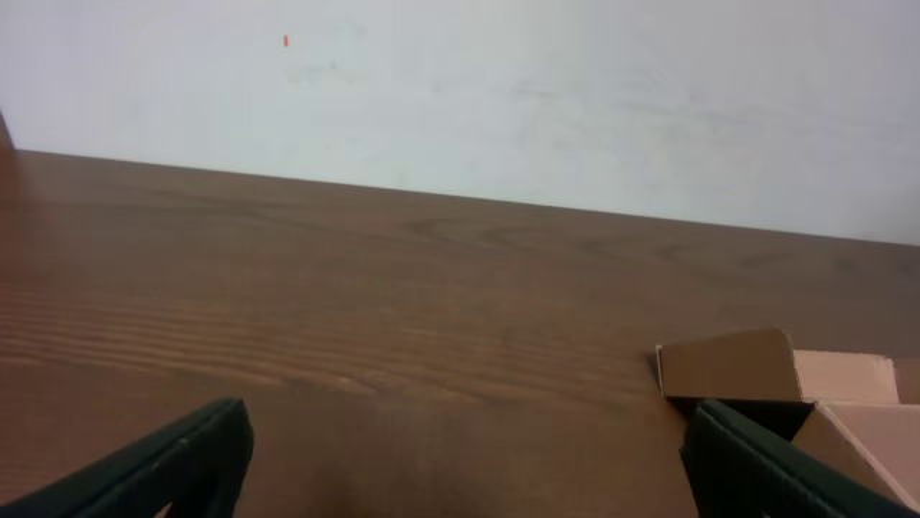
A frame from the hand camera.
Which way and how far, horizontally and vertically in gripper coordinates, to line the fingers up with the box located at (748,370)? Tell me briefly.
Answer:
It's 6.4 inches to the right and 4.0 inches down.
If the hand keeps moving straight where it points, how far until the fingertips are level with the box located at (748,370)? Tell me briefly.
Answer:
Around 5.5 inches to go.
